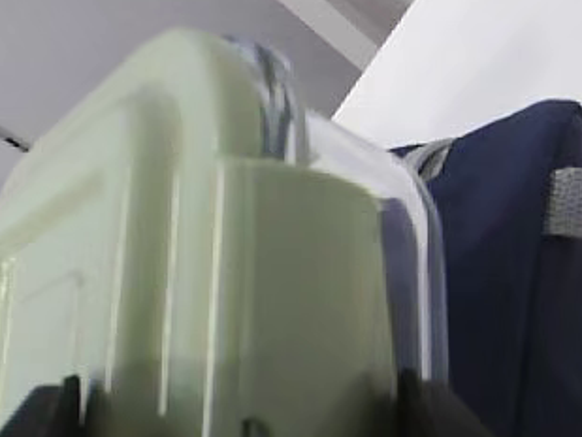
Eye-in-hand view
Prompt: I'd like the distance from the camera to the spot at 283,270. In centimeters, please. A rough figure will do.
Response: 11

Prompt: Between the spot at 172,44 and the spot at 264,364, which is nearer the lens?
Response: spot at 264,364

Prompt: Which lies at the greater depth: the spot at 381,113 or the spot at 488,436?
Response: spot at 381,113

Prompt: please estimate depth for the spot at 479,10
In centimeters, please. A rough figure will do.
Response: 68

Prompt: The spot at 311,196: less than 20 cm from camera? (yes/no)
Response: yes

